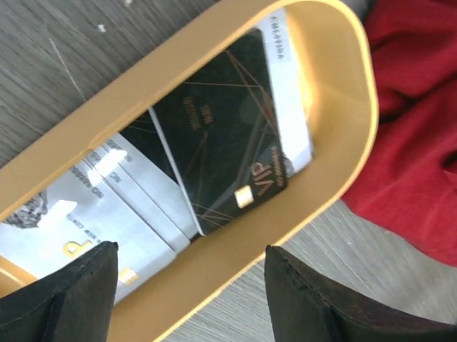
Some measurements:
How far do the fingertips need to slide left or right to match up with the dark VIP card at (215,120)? right 1.1 centimetres
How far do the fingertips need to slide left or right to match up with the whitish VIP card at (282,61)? right 4.1 centimetres
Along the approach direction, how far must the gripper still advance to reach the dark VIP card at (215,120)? 5.1 centimetres
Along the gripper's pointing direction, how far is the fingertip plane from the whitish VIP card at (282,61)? 7.1 centimetres
